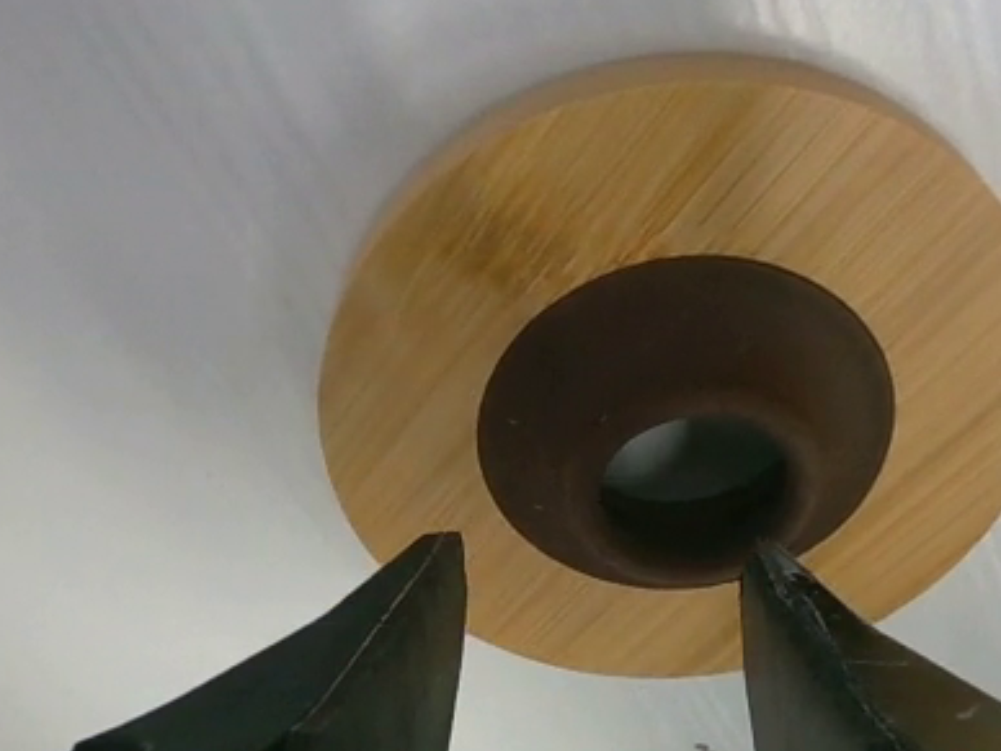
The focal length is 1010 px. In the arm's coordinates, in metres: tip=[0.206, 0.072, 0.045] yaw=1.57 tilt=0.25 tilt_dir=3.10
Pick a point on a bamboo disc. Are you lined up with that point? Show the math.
Bamboo disc: at (666, 156)
Going straight down, the gripper lands at: (597, 505)
Error right in the picture ≈ 0.010 m
Error up in the picture ≈ 0.055 m
Picture right, in the arm's axes = (cos(yaw), sin(yaw)) = (cos(1.57), sin(1.57)) = (0.001, 1.000)
Picture up, in the arm's axes = (-sin(yaw), cos(yaw)) = (-1.000, 0.001)
Move = error right · picture right + error up · picture up = 0.010 · (0.001, 1.000) + 0.055 · (-1.000, 0.001) = (-0.055, 0.010) m
Target = tip + move = (0.206, 0.072) + (-0.055, 0.010) = (0.151, 0.082) m
Distance to move = √((-0.055)² + 0.010²) = 0.056 m
Lined up (within 0.02 m)? 0.056 ≥ 0.02, so no
